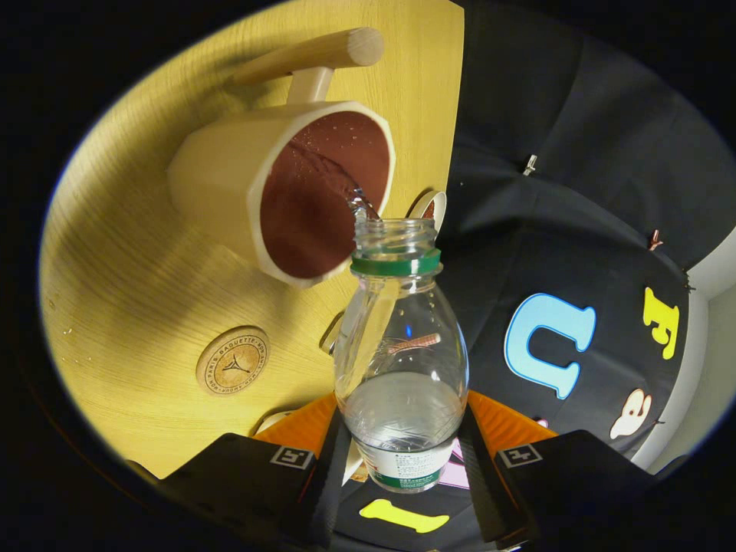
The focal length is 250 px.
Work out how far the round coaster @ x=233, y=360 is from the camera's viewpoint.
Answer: It's about 7.9 inches away.
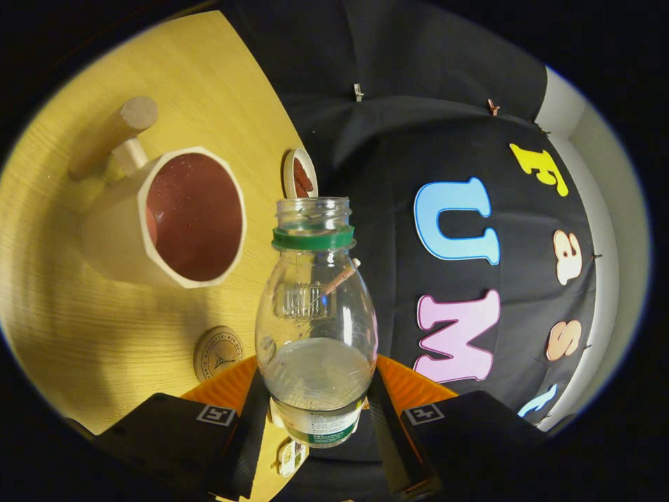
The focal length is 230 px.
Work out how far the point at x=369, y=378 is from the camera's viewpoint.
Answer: It's about 4.0 inches away.
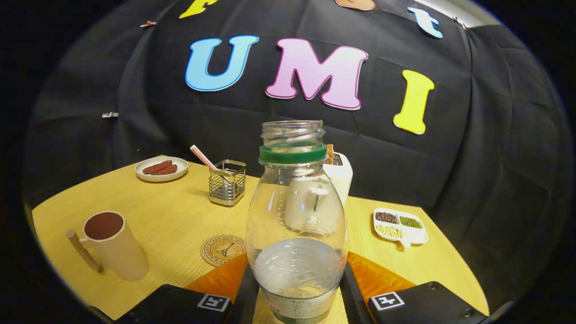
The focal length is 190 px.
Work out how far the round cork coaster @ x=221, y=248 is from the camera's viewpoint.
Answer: It's about 10.1 inches away.
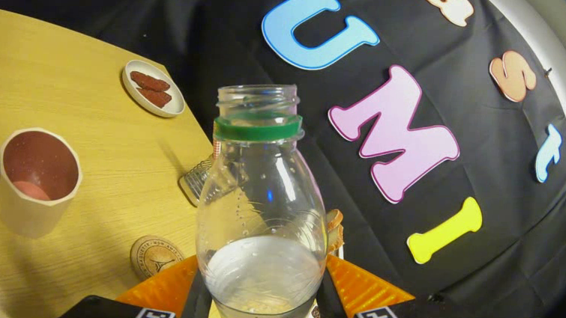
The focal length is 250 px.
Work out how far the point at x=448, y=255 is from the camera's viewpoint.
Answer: It's about 24.8 inches away.
